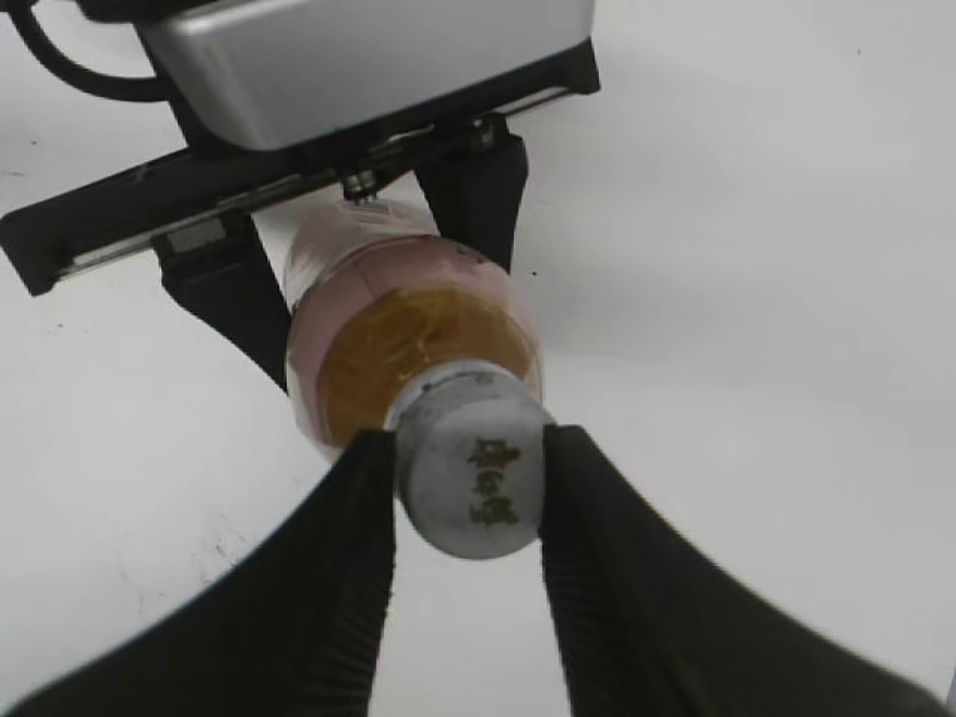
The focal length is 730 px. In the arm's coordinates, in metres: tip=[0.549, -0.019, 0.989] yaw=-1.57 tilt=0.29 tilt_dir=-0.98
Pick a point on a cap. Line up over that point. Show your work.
Cap: pixel (475, 478)
Spot straight below the gripper: (475, 485)
Error right in the image ≈ -0.002 m
Error up in the image ≈ 0.006 m
Image right, in the arm's axes = (cos(yaw), sin(yaw)) = (cos(-1.57), sin(-1.57)) = (0.001, -1.000)
Image up, in the arm's axes = (-sin(yaw), cos(yaw)) = (1.000, 0.001)
Move = error right · image right + error up · image up = -0.002 · (0.001, -1.000) + 0.006 · (1.000, 0.001) = (0.006, 0.002) m
Target = tip + move = (0.549, -0.019) + (0.006, 0.002) = (0.555, -0.017) m
Distance to move = √(0.006² + 0.002²) = 0.006 m
Lined up before moving (within 0.02 m)? 0.006 < 0.02, so yes
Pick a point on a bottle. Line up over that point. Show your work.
Bottle: pixel (420, 336)
Spot straight below the gripper: (475, 485)
Error right in the image ≈ -0.003 m
Error up in the image ≈ 0.019 m
Image right, in the arm's axes = (cos(yaw), sin(yaw)) = (cos(-1.57), sin(-1.57)) = (0.001, -1.000)
Image up, in the arm's axes = (-sin(yaw), cos(yaw)) = (1.000, 0.001)
Move = error right · image right + error up · image up = -0.003 · (0.001, -1.000) + 0.019 · (1.000, 0.001) = (0.019, 0.003) m
Target = tip + move = (0.549, -0.019) + (0.019, 0.003) = (0.568, -0.016) m
Distance to move = √(0.019² + 0.003²) = 0.019 m
Lined up before moving (within 0.02 m)? 0.019 < 0.02, so yes
